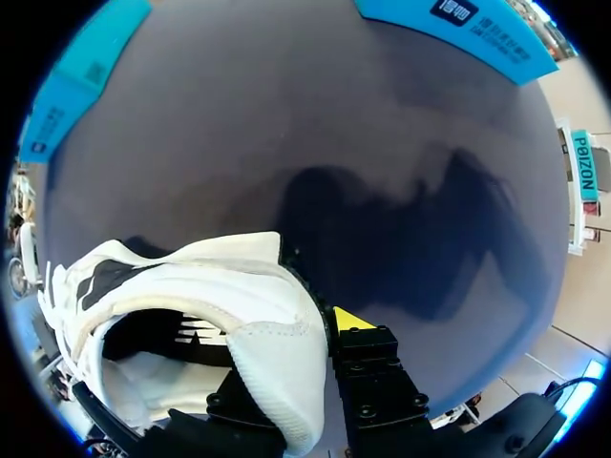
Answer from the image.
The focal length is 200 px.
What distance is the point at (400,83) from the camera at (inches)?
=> About 5.7 in.
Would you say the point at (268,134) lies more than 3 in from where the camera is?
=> Yes
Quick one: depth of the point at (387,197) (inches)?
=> Estimated at 6.2 in.
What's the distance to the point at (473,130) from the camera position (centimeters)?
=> I'd estimate 15.7 cm.
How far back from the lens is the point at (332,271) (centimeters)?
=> 16.0 cm or so.
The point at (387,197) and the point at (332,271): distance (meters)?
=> It comes to 0.076 m.
